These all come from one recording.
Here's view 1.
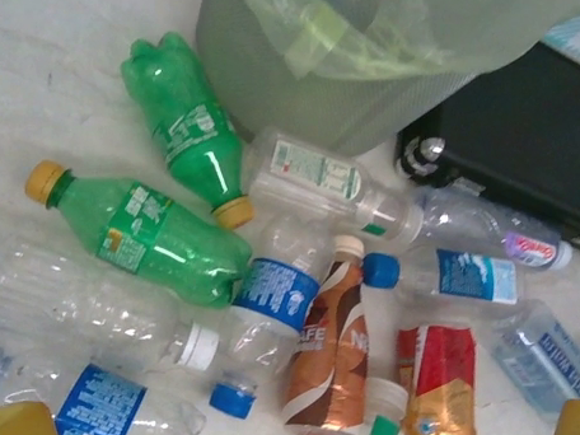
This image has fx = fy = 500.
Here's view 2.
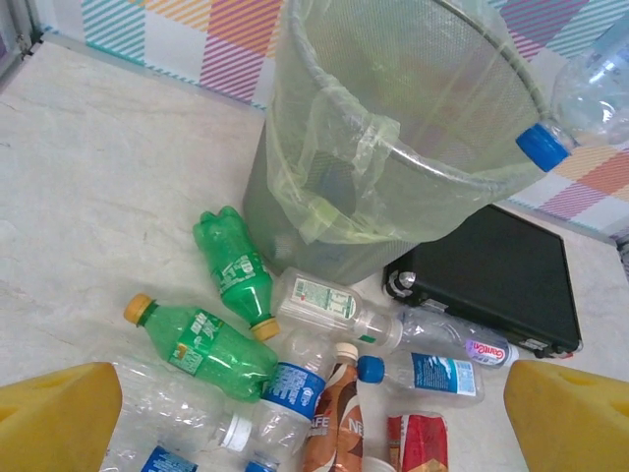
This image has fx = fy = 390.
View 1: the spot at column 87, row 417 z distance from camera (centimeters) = 29.2
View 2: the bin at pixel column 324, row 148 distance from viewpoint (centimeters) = 28.2
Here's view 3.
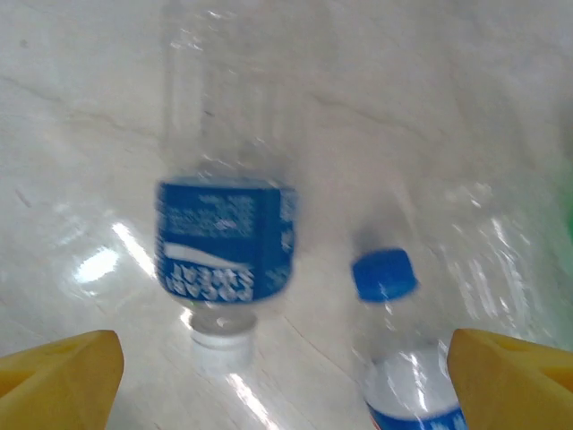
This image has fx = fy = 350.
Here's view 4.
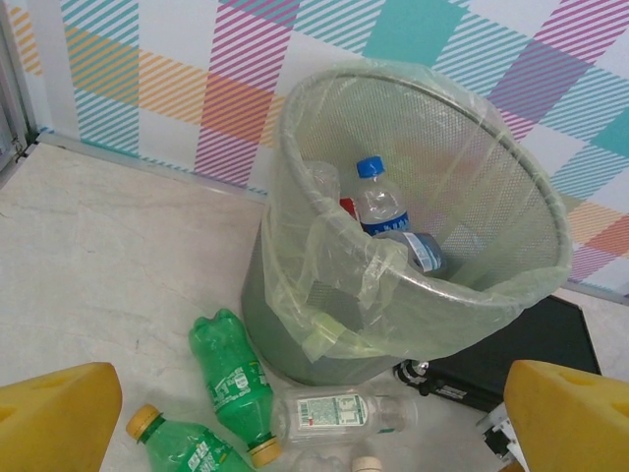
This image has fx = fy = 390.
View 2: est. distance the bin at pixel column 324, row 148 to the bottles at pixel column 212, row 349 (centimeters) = 22.2
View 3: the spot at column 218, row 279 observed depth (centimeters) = 13.4
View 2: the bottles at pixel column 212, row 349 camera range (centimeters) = 37.2
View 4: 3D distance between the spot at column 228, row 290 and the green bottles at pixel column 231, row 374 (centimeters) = 13.9
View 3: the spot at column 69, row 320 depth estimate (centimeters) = 20.0
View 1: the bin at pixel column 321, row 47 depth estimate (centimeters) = 29.5
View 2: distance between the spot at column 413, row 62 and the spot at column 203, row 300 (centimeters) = 37.8
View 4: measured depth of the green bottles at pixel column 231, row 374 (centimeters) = 38.8
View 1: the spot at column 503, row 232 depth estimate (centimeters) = 46.8
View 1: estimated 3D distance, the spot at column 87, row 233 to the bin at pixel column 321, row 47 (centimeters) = 19.6
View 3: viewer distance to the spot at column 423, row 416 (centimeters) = 16.0
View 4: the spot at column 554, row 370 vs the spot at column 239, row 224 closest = spot at column 554, row 370
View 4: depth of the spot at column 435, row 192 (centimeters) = 46.0
